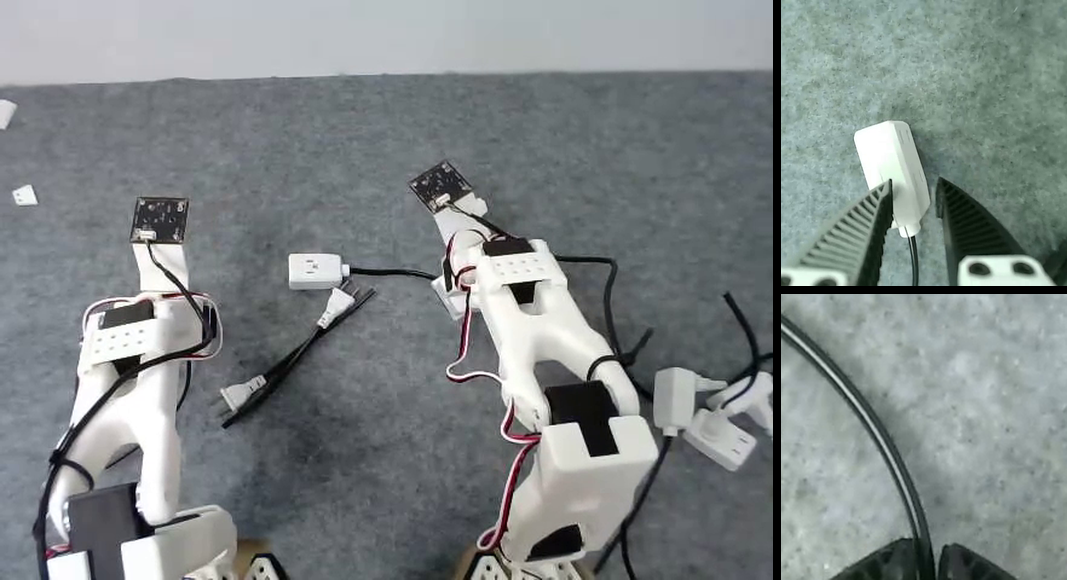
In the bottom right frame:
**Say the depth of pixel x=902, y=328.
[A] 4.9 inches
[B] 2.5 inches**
A

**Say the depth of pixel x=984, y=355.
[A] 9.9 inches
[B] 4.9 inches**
B

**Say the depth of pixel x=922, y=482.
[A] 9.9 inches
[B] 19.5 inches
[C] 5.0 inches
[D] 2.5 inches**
C

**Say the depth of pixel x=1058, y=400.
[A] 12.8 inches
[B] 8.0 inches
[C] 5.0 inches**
C

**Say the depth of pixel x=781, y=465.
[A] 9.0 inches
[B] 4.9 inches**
B

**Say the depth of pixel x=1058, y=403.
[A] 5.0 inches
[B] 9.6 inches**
A

